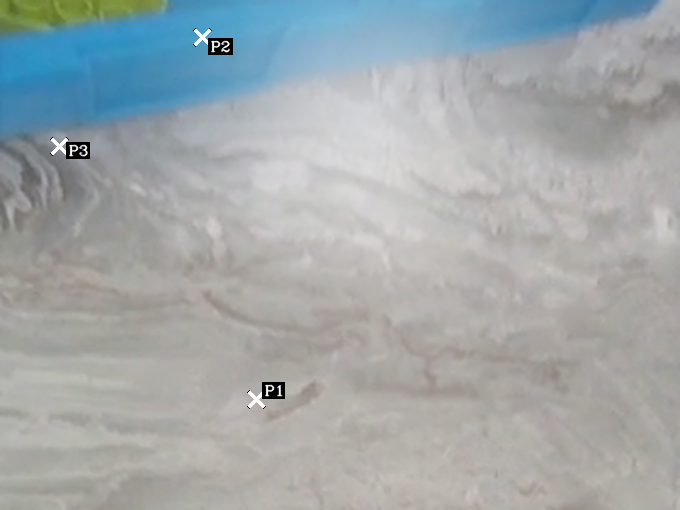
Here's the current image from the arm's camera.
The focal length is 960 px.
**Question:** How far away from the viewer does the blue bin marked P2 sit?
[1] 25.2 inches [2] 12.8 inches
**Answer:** 2

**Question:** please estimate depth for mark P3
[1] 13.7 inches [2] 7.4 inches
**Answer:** 1

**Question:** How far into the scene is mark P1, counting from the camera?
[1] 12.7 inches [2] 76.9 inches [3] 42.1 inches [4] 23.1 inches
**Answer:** 1

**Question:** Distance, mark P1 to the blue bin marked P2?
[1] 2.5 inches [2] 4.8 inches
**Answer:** 2

